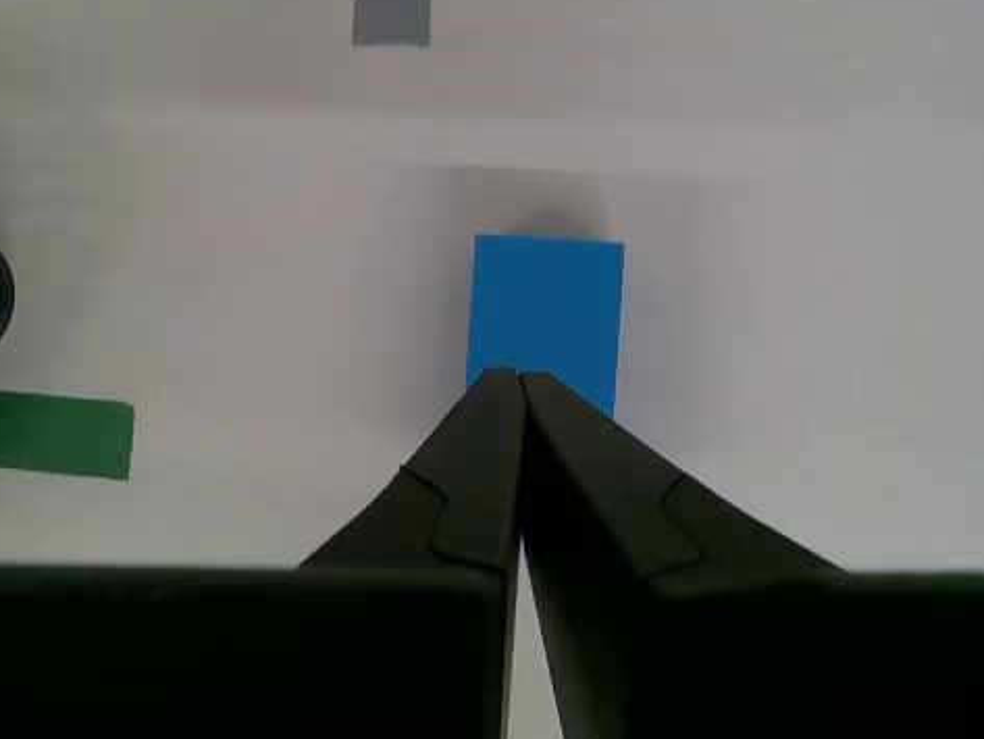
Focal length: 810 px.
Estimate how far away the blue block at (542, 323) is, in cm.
21.2
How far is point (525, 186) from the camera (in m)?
0.256
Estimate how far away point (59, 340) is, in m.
0.273
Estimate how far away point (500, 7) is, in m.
0.260
